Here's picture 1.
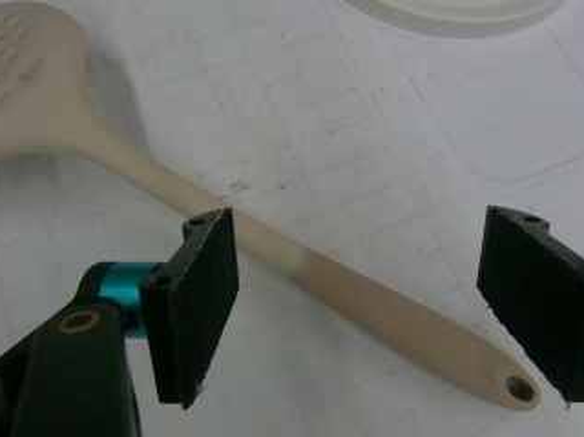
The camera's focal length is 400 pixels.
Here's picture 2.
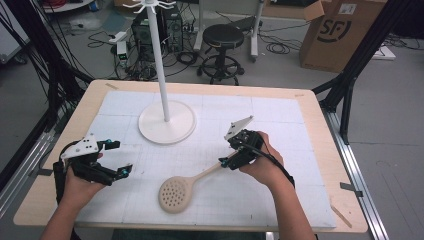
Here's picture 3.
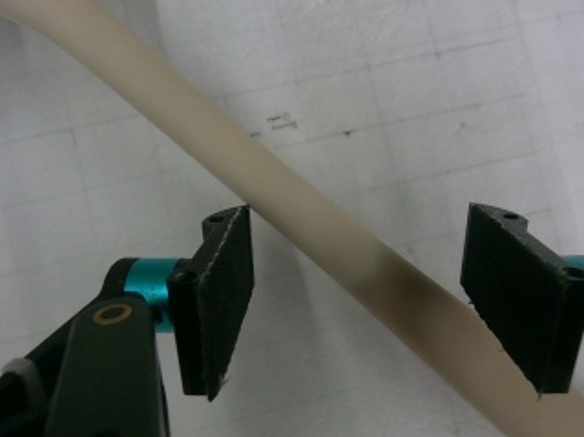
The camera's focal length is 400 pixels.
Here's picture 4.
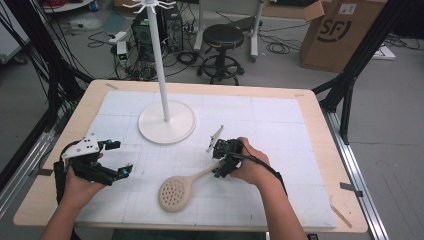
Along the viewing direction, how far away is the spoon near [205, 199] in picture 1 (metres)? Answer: Roughly 0.162 m from the viewpoint.
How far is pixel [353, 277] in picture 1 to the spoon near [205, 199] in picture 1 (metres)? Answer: About 0.068 m apart.
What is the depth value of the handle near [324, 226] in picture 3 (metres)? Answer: Roughly 0.123 m.
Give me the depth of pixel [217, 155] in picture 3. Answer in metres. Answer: Pixel [217, 155] in picture 3 sits about 0.123 m away.
